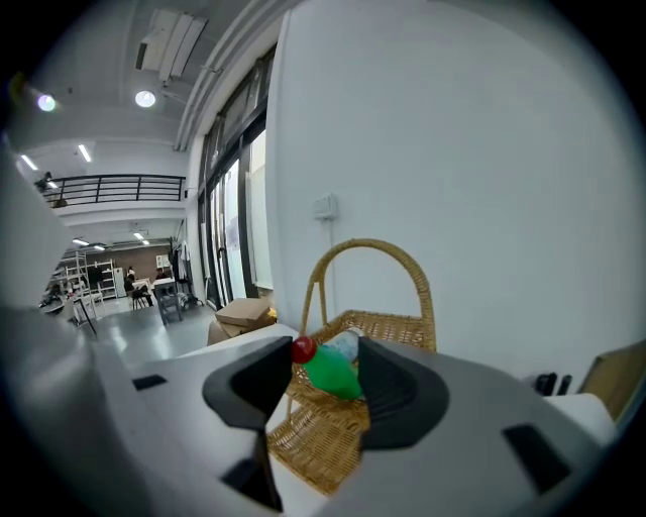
depth of the spot at (262,327): 0.701 m.
the spot at (419,333) depth (from camera): 0.195 m.
the spot at (424,277)/the red cap at (304,349) closer to camera: The red cap at (304,349).
